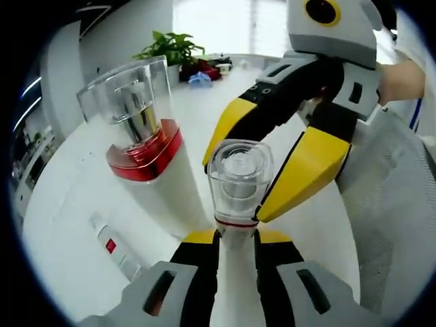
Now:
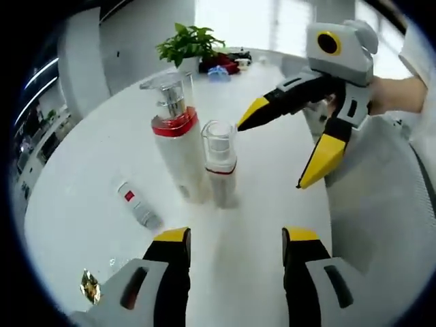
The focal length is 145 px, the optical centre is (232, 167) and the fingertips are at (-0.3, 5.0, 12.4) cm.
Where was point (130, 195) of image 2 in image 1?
[112, 244]
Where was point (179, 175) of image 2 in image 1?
[167, 223]
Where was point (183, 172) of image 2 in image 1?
[173, 223]
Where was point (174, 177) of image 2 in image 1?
[161, 224]
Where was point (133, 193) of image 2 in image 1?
[115, 242]
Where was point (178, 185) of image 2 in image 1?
[170, 233]
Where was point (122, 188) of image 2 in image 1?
[102, 234]
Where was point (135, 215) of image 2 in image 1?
[123, 272]
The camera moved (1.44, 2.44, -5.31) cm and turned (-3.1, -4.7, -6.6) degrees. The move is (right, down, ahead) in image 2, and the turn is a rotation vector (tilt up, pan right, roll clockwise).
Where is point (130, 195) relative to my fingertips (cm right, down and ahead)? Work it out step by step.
In image 1: (112, 244)
Lens distortion: too large to triangulate
Depth by eye ≈ 17.1 cm
Right of the camera ≈ -15.0 cm
Down from the camera ≈ 4.0 cm
From the fingertips = (right, down, depth) − fingertips = (-15.0, 4.0, 17.1) − (-0.3, 5.0, 12.4) = (-14.7, -1.0, 4.7) cm
Would the fingertips close on that exact spot? no
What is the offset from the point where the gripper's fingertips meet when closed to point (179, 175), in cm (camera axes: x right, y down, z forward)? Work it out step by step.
In image 1: (167, 223)
Lens distortion: too large to triangulate
Depth by eye ≈ 15.3 cm
Right of the camera ≈ -5.9 cm
Down from the camera ≈ 0.8 cm
From the fingertips = (right, down, depth) − fingertips = (-5.9, 0.8, 15.3) − (-0.3, 5.0, 12.4) = (-5.6, -4.2, 2.9) cm
Would the fingertips close on that exact spot? no
